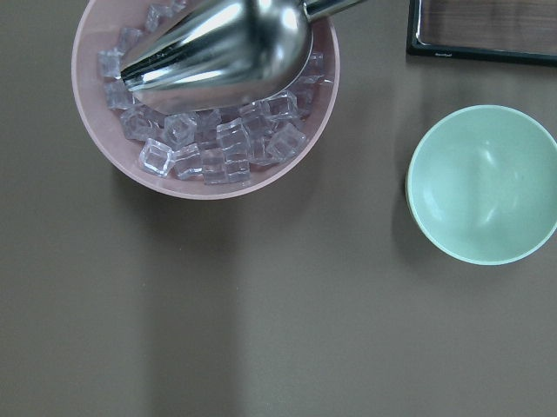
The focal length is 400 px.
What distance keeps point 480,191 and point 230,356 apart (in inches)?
11.52

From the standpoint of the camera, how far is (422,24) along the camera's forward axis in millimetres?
395

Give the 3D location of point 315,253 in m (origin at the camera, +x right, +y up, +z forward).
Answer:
(0.035, -0.045, 0.396)

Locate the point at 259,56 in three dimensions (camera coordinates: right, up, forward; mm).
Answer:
(-14, 110, 294)

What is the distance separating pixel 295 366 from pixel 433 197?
0.21 metres

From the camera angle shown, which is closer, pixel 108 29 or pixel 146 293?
pixel 108 29

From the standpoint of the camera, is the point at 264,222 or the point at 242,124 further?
the point at 264,222

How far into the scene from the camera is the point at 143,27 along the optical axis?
35.0cm

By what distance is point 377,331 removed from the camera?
39.5 centimetres

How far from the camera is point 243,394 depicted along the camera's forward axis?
39.3 cm

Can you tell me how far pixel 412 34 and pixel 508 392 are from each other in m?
0.36

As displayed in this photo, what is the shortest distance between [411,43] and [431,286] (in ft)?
0.78

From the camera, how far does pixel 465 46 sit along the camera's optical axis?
0.40 meters

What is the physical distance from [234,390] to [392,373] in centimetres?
15.6

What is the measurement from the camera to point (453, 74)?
1.315ft

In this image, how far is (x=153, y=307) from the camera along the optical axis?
0.39m

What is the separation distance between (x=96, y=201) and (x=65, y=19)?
7.26 inches

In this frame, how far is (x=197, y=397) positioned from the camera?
39.3cm

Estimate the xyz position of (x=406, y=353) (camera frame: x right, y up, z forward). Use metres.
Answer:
(0.125, -0.144, 0.395)

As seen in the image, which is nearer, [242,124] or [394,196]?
[242,124]

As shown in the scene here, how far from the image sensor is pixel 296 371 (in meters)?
0.39
